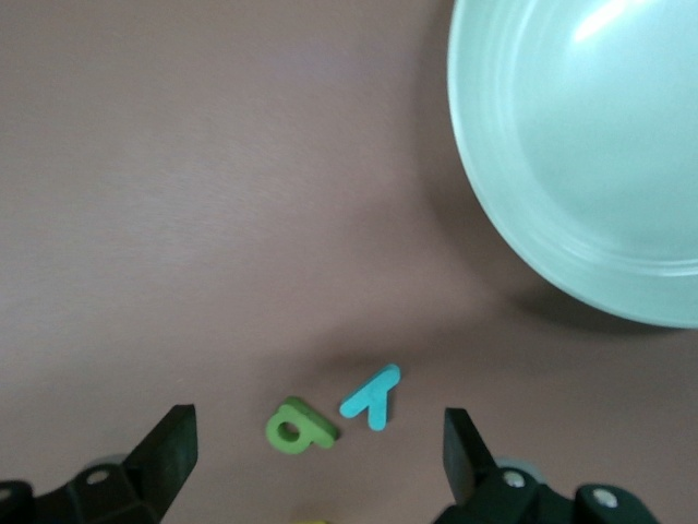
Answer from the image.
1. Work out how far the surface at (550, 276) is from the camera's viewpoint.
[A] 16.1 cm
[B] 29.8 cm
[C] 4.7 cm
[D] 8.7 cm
A
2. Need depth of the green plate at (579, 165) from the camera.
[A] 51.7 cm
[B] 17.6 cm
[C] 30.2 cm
B
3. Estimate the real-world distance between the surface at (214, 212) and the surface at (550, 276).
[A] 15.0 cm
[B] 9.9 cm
A
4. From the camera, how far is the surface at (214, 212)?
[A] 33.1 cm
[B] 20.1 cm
B
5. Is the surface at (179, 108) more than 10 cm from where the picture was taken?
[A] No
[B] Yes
B
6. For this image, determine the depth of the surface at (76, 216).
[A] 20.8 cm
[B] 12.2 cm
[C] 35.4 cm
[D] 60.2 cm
A
